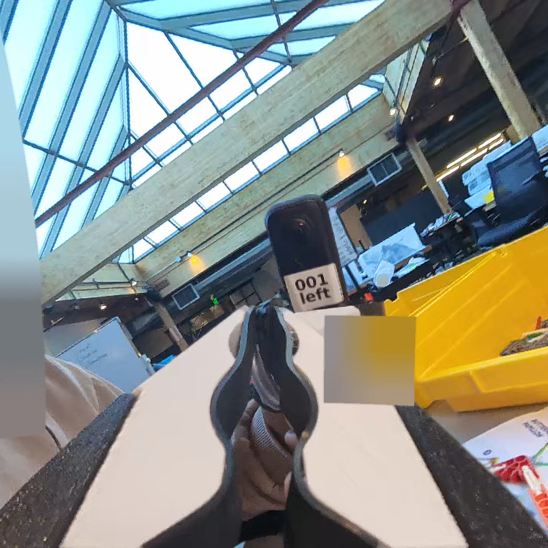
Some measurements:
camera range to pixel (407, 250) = 291 centimeters
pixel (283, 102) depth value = 532 centimeters
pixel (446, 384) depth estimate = 38 centimeters
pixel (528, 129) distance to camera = 481 centimeters
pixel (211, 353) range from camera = 11 centimeters
